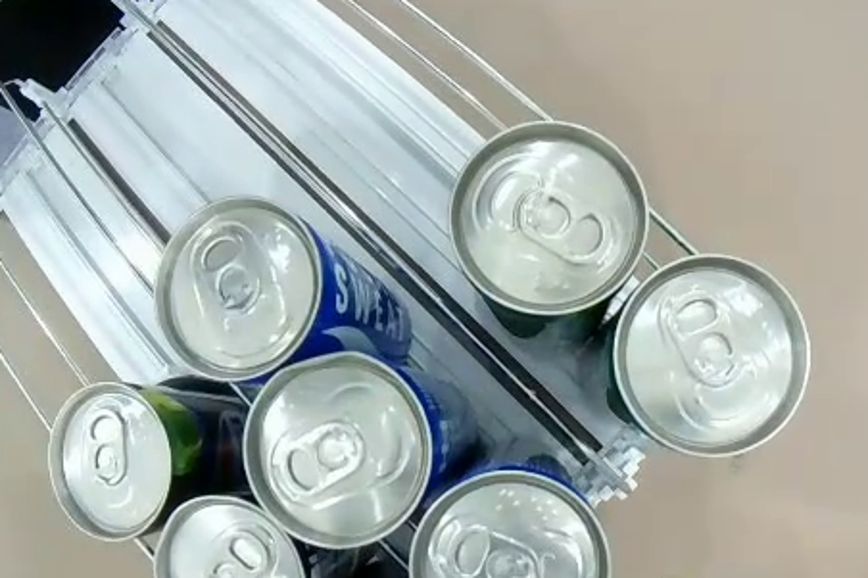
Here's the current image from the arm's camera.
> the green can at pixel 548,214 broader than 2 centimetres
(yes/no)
Yes
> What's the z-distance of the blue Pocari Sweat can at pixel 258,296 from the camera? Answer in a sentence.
The range from the camera to the blue Pocari Sweat can at pixel 258,296 is 18.3 centimetres.
